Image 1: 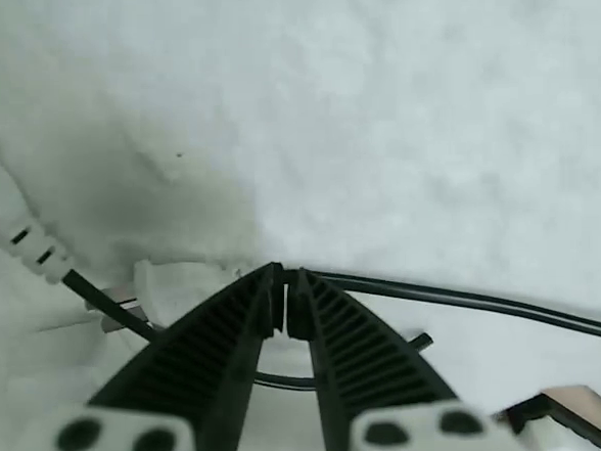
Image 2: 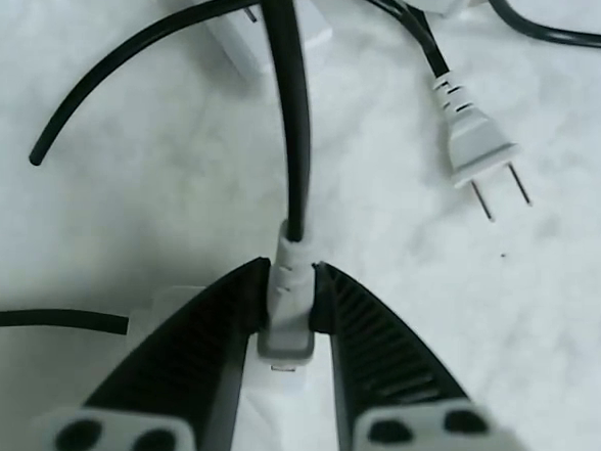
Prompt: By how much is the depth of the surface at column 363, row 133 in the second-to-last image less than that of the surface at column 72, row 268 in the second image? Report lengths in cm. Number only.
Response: 2.2

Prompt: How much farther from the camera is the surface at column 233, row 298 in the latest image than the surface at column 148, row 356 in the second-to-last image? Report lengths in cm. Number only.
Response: 2.2

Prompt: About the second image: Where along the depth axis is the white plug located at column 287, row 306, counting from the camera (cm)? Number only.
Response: 12.3

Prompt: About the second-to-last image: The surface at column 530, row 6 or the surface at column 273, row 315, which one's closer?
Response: surface at column 530, row 6

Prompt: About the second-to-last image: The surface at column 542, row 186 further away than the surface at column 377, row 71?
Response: yes

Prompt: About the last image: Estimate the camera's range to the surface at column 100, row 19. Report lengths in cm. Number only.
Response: 14.2

